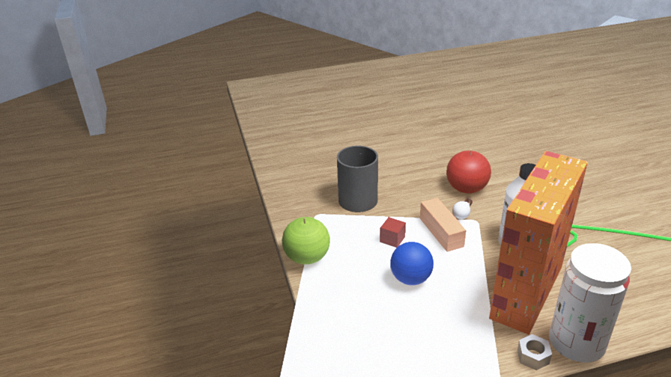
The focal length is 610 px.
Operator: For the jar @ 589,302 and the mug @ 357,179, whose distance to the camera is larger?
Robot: mug
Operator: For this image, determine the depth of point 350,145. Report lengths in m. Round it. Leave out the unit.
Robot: 1.28
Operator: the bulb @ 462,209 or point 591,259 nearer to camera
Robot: point 591,259
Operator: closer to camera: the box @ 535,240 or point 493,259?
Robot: box @ 535,240
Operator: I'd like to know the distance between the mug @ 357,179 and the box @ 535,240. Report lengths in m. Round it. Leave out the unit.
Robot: 0.37
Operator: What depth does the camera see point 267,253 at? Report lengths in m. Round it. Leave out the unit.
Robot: 2.30
